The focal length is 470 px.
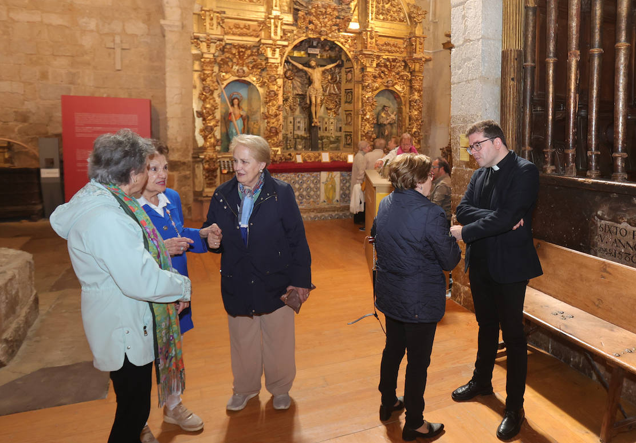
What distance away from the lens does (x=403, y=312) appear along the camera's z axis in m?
2.46

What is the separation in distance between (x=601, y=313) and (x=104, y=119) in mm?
7785

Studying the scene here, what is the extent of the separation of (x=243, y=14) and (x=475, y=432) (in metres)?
9.39

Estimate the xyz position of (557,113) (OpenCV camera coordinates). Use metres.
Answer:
(2.37, -1.06, 4.58)

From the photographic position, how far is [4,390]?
10.6ft

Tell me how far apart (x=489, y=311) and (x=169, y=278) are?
1.95 meters

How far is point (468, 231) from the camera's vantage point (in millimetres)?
2625

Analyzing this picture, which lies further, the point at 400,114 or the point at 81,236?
the point at 400,114

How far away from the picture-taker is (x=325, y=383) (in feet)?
10.8

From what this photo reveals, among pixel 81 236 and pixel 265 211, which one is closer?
pixel 81 236

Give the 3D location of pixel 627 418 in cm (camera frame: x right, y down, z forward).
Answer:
(183, 116, 273)

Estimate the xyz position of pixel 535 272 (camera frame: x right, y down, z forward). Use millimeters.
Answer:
(1236, 290, 2640)

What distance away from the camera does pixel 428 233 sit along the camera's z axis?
2372 mm

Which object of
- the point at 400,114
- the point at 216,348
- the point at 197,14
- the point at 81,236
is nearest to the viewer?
the point at 81,236

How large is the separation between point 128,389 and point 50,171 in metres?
8.07

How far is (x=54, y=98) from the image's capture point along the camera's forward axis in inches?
373

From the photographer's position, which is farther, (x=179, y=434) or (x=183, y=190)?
(x=183, y=190)

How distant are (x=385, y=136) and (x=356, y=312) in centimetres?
760

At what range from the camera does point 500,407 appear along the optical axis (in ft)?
9.70

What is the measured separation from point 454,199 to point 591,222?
151 centimetres

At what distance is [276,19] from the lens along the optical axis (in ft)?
32.7

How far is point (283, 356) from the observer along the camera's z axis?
9.64 feet

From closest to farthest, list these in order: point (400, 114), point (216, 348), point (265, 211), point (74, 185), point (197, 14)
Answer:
point (265, 211), point (216, 348), point (74, 185), point (197, 14), point (400, 114)
